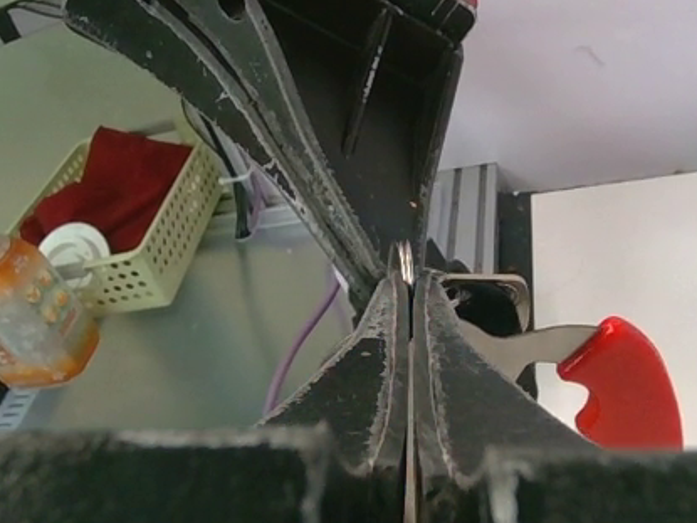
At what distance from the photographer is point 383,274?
16.0cm

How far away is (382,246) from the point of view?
0.535 feet

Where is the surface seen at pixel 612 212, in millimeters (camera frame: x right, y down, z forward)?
(262, -48, 695)

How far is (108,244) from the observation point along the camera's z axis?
849 millimetres

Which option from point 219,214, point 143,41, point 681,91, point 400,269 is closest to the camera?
point 400,269

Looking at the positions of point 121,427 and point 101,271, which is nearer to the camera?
point 121,427

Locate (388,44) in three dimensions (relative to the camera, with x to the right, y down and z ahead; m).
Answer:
(0.011, -0.060, 0.195)

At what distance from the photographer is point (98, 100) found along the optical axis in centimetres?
104.4

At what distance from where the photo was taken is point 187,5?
0.587ft

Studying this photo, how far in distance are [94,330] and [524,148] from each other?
497 mm

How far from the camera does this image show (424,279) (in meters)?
0.14

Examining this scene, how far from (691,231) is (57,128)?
2.923ft

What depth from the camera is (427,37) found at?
0.20 meters

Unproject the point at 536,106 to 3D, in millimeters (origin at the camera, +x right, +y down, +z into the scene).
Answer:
(202, -165, 751)

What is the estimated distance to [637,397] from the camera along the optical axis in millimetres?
177

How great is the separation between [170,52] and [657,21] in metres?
0.61

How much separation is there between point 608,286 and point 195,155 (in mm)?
502

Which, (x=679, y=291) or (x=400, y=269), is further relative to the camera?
(x=679, y=291)

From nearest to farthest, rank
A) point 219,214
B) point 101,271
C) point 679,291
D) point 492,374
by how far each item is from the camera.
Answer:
point 492,374 → point 679,291 → point 101,271 → point 219,214

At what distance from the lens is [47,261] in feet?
2.37

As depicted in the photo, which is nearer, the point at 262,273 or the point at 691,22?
the point at 691,22

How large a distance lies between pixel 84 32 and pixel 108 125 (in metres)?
0.91
